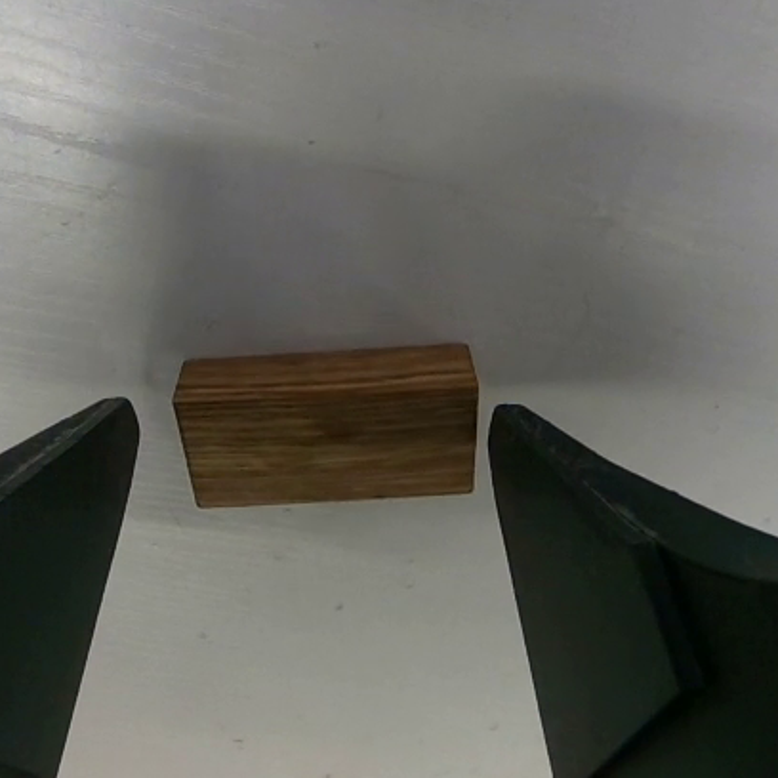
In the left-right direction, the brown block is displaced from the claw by 1.2 cm to the right.
